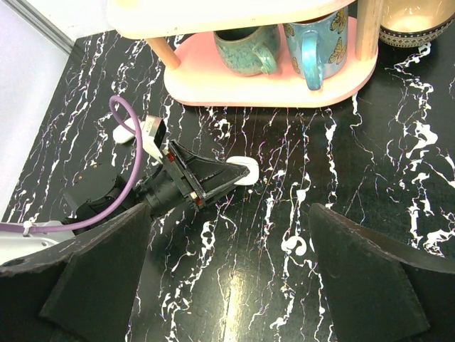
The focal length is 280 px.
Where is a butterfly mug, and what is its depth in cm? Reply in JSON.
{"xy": [316, 40], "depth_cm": 34.5}
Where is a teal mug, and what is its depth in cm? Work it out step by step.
Location: (249, 50)
Endpoints: (219, 54), (279, 48)
Apparent size = √((279 - 219)² + (54 - 48)²) = 60 px
Actual size ≈ 9.7 cm
Distance from the camera = focal length · actual size / apparent size = 280 · 9.7 / 60 = 45.3 cm
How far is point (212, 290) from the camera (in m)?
0.41
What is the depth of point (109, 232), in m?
0.10
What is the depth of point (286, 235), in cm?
40.3
